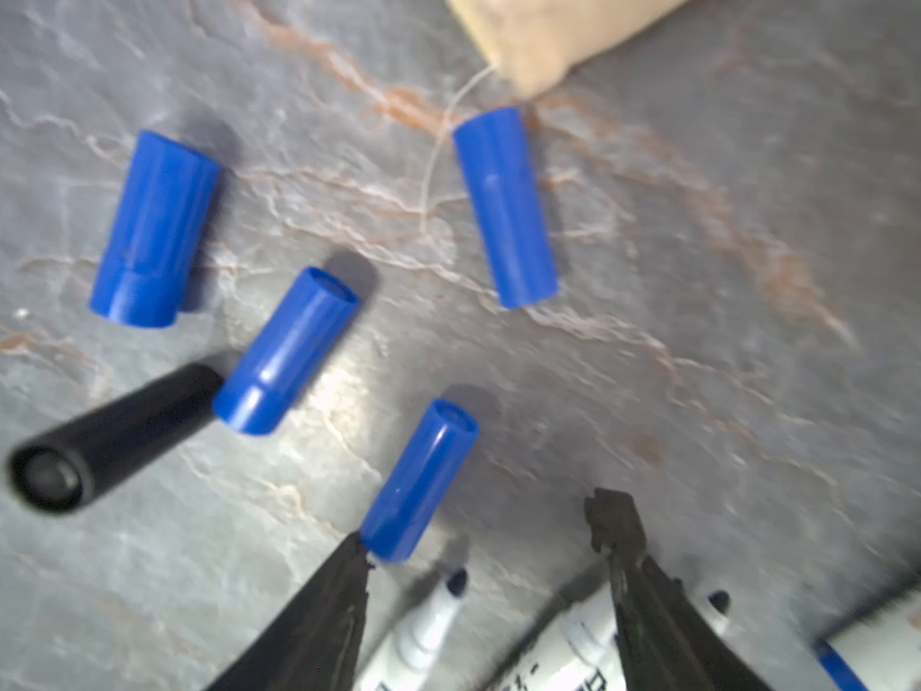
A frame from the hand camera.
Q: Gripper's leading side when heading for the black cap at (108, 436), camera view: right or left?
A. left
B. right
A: A.
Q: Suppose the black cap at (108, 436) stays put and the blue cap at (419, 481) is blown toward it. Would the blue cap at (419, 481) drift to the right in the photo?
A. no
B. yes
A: A.
